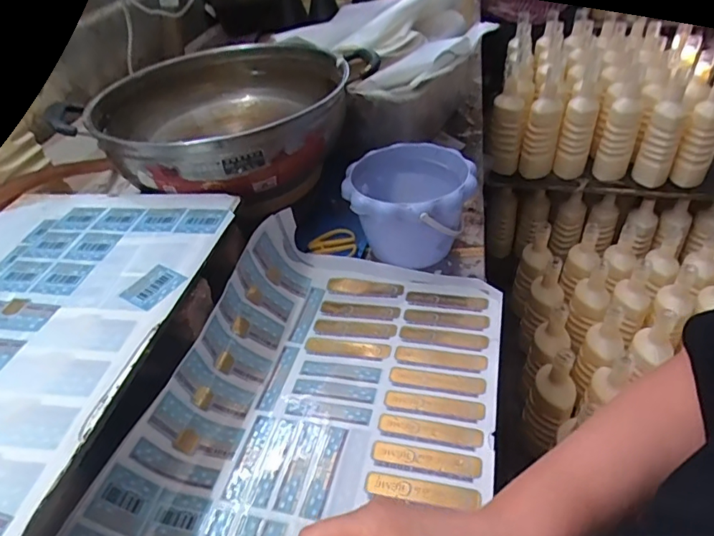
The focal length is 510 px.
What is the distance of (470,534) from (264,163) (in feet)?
1.341

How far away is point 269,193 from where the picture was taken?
61.7 cm

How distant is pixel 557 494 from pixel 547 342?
71.9cm

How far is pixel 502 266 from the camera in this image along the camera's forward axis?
1.452m

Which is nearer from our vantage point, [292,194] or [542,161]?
[292,194]

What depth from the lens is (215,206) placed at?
54.2 centimetres

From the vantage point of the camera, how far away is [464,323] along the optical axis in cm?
56.1

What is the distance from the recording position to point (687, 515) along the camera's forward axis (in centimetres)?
25.3

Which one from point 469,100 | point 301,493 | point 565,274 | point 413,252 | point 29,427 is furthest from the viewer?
point 565,274

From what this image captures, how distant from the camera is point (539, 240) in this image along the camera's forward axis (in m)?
1.168

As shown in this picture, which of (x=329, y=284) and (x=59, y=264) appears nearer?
(x=59, y=264)

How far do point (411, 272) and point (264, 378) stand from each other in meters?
0.221

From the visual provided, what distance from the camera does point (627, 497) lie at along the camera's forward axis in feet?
1.027

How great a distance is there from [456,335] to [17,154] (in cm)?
58.9

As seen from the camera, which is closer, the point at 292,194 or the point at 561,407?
the point at 292,194

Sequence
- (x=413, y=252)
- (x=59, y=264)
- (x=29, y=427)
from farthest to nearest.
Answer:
(x=413, y=252)
(x=59, y=264)
(x=29, y=427)

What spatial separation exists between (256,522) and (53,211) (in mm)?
414

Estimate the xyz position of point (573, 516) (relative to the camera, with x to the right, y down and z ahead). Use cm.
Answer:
(13.1, 15.1, 30.8)

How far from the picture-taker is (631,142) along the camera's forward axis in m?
1.240

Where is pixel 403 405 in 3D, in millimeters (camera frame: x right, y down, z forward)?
(45, 132, 489)

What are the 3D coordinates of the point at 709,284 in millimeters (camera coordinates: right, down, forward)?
(732, 35, 1055)

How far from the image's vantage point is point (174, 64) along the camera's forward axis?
72.9 cm

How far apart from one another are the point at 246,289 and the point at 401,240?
0.610 ft
